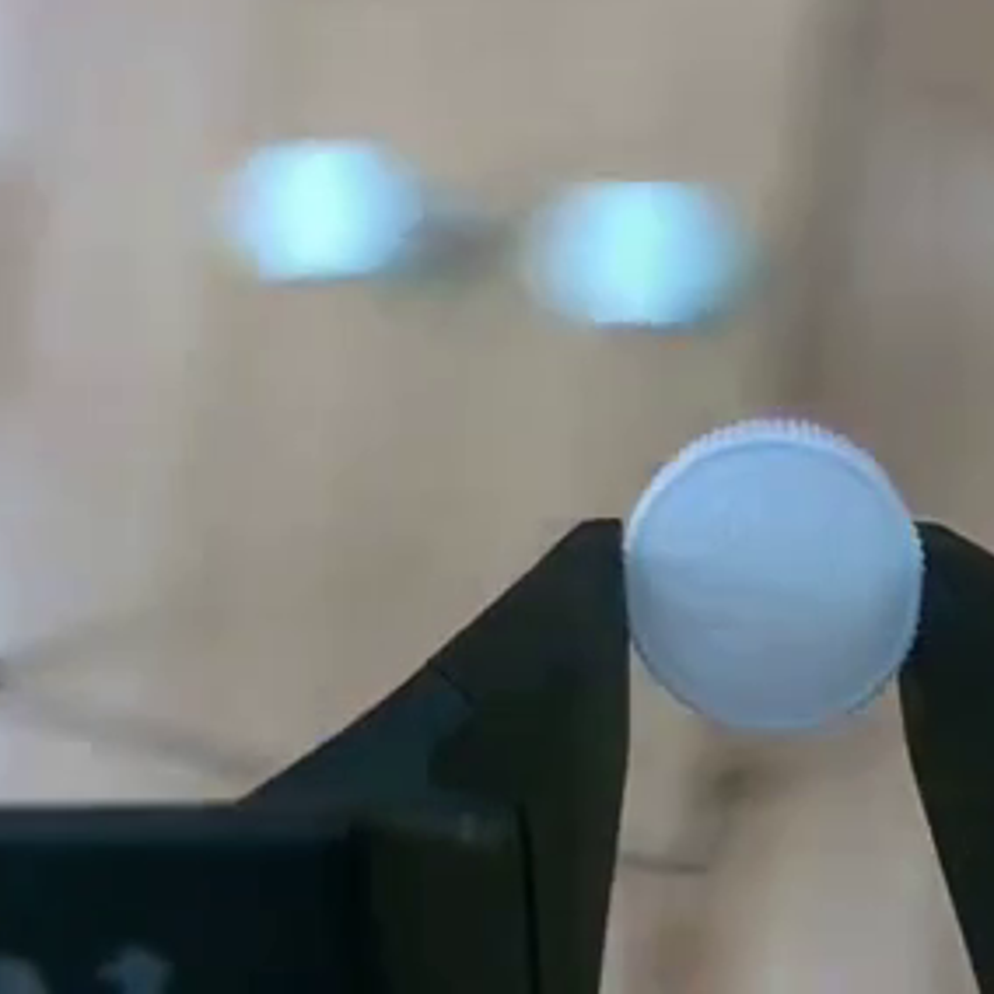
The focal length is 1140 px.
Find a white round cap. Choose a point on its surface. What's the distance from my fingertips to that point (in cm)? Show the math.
Where the fingertips would meet: at (765, 572), depth ≈ 11.0 cm
White round cap: at (775, 575), depth ≈ 9.8 cm
Ahead = object depth − fingertip depth = 9.8 − 11.0 = -1.2 cm
Right of the fingertips ≈ 0.0 cm
Down from the fingertips ≈ -0.2 cm
Straight-line distance = √(ahead² + right² + down²) = √((-1.2)² + 0.0² + (-0.2)²) = 1.2 cm
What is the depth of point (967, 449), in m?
0.30
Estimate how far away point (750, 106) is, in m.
0.26
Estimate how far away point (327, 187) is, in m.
0.21
